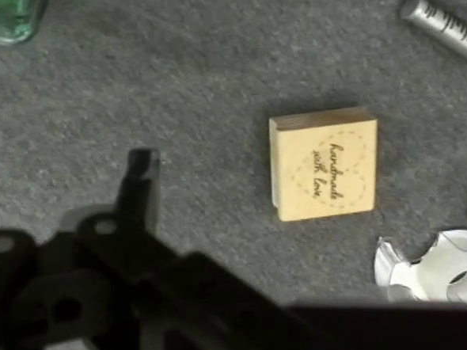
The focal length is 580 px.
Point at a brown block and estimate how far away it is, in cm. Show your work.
Location: (322, 140)
Endpoints: (271, 169), (376, 158)
Apparent span = sqrt((376 - 271)**2 + (169 - 158)**2) = 106 px
Physical span ~ 5.3 cm
Depth = focal length * physical span / apparent span = 580 * 5.3 / 106 = 29.0 cm
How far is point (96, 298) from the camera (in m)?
0.114
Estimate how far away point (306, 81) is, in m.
0.302
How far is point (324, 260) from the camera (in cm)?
34.6
